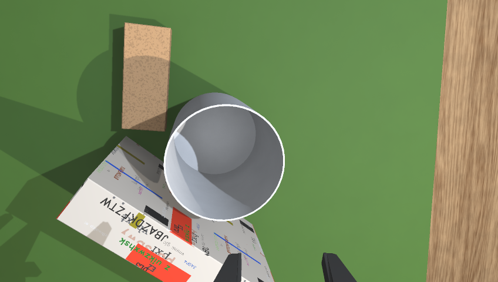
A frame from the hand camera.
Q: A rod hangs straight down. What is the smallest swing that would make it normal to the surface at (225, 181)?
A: ~89 deg.
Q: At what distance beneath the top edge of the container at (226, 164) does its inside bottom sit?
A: ~132 mm.
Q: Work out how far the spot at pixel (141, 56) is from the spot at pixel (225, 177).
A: ~173 mm.
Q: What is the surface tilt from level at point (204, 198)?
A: ~90 deg.
